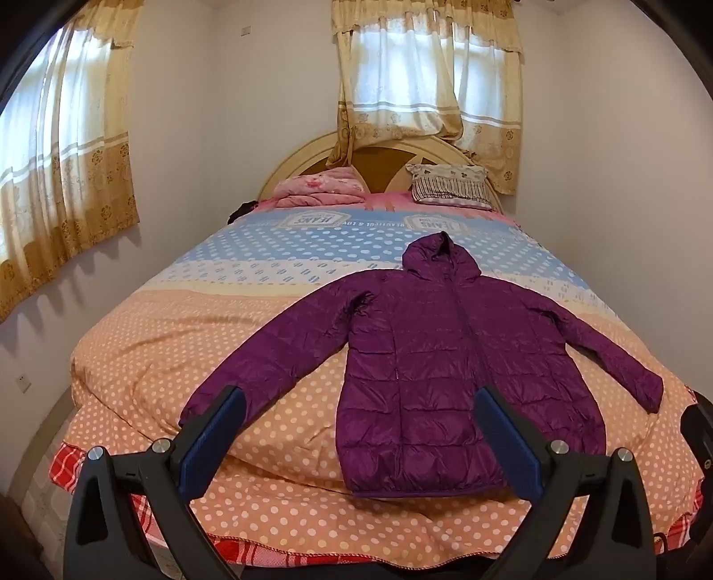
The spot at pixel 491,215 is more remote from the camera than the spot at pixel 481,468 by 1.24 metres.
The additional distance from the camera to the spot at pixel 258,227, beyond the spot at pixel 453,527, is 0.95 metres.
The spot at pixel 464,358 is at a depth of 0.44 metres.
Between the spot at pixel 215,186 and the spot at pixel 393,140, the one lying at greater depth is the spot at pixel 215,186.
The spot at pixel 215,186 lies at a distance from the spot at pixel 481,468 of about 2.68 metres.
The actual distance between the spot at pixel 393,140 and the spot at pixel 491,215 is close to 0.90 metres.
